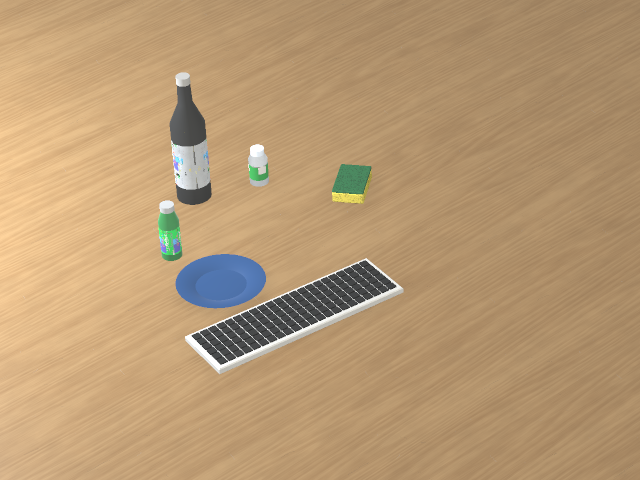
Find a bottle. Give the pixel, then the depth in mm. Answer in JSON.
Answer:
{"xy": [169, 232], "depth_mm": 4035}

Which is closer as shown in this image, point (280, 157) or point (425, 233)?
point (425, 233)

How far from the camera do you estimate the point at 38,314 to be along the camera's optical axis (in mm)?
3948

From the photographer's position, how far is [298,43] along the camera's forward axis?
15.734 ft

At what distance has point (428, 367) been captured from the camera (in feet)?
12.32

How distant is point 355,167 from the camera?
427.9 centimetres

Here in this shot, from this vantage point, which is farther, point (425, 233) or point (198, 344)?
point (425, 233)

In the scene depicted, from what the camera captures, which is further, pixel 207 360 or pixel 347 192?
pixel 347 192

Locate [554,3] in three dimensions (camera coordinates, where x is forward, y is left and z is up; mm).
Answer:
(4902, -587, 592)

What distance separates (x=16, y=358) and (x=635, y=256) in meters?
1.27

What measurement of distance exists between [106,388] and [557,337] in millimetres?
878

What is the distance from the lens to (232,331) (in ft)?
12.62

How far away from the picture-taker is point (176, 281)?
13.102 feet

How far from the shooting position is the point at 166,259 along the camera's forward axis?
407.8cm

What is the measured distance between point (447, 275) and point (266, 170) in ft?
1.71

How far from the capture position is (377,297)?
3.92m

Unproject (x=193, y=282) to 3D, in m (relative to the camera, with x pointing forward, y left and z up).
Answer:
(4.002, 0.258, -0.087)

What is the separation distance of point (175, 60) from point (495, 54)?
77.4 cm

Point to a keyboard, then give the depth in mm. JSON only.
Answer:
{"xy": [293, 315], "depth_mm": 3879}
